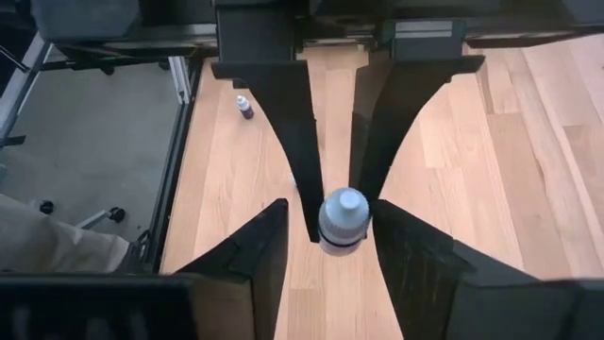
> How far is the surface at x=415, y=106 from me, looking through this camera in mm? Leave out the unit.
103
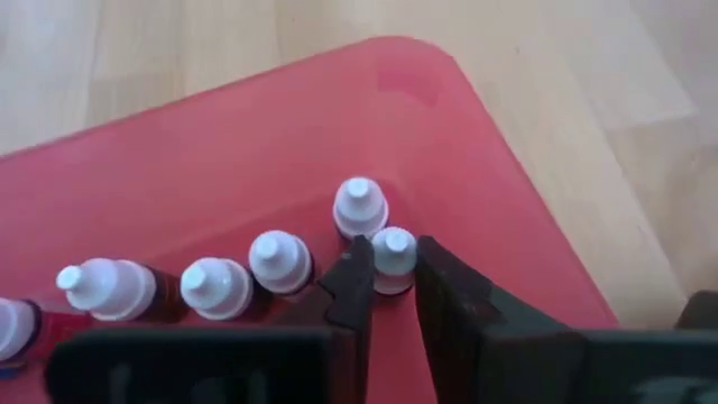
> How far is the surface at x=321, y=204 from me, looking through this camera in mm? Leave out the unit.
149
